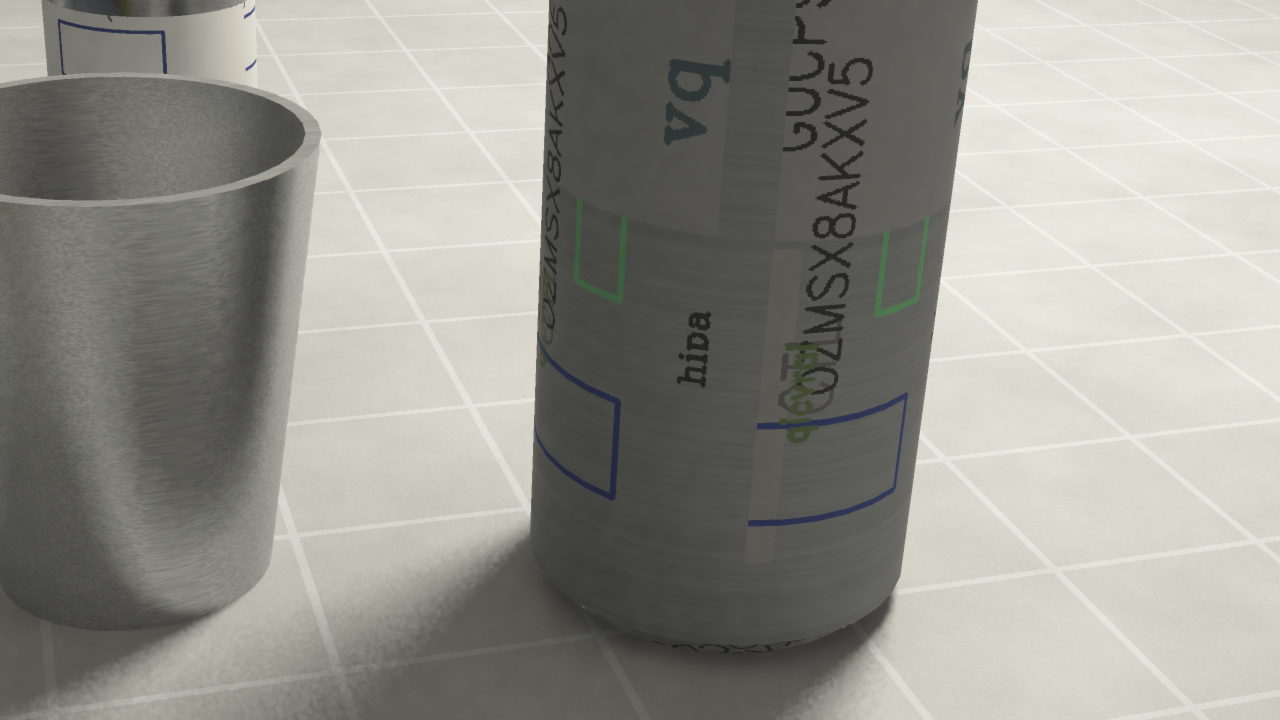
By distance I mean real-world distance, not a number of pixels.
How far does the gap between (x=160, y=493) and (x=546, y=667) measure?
8.0cm

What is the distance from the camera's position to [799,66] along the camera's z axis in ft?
1.012

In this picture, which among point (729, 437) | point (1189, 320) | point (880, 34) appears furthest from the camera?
point (1189, 320)

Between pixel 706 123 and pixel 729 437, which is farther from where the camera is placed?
pixel 729 437

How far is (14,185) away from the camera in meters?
0.372

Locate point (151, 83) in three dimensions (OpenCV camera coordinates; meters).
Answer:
(-0.099, -0.056, 0.378)

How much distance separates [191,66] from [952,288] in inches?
8.79

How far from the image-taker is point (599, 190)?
33.0 cm

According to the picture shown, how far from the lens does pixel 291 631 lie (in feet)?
1.191

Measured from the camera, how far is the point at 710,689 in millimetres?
353

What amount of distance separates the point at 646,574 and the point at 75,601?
11.0 centimetres

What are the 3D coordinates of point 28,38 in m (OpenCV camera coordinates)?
(-0.237, -0.125, 0.721)

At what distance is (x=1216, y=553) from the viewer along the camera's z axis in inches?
16.17

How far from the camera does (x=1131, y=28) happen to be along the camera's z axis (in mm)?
833

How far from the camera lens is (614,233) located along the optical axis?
1.085 ft

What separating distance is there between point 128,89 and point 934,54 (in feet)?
0.543

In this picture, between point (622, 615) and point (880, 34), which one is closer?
point (880, 34)

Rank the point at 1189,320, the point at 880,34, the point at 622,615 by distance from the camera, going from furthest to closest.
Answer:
the point at 1189,320 > the point at 622,615 > the point at 880,34

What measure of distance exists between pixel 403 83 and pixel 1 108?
335 millimetres

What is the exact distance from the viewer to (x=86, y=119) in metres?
0.378

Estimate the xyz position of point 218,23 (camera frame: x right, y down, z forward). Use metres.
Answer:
(-0.112, -0.090, 0.495)

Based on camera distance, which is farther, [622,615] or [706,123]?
[622,615]
